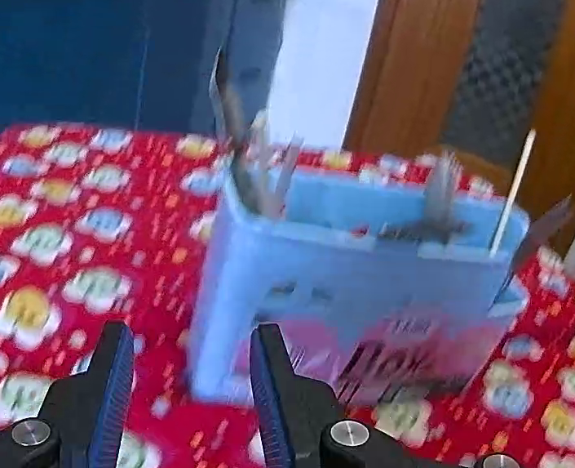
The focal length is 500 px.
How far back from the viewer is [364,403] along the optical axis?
28.0 cm

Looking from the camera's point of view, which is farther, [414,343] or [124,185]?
[124,185]

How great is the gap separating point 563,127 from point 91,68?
4.404ft

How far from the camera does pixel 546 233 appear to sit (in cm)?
29.2

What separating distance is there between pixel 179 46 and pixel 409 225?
86.7 cm

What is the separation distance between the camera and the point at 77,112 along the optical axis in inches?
30.58

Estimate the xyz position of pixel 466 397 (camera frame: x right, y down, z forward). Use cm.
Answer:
(11.8, 10.5, 30.1)

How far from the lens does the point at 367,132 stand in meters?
1.57

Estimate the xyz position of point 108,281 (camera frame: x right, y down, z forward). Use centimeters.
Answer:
(-11.3, 3.1, 30.8)

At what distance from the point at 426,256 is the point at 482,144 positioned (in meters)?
1.41

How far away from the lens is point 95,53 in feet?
2.48

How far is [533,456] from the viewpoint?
0.27m

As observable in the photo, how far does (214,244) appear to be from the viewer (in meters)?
0.25

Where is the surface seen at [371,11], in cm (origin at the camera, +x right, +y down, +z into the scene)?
(28.0, -67.2, 143.6)

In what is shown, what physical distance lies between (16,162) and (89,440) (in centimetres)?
38.7

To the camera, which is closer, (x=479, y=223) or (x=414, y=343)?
(x=414, y=343)

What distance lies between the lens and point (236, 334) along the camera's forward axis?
0.23 meters

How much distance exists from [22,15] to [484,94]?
1.29 metres

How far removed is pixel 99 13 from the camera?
2.363ft

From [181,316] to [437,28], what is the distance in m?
1.34

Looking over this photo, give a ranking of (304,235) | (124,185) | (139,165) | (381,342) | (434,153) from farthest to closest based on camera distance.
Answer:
(434,153), (139,165), (124,185), (381,342), (304,235)

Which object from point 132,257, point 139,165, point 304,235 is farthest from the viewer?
point 139,165

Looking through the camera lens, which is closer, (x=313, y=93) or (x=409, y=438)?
(x=409, y=438)
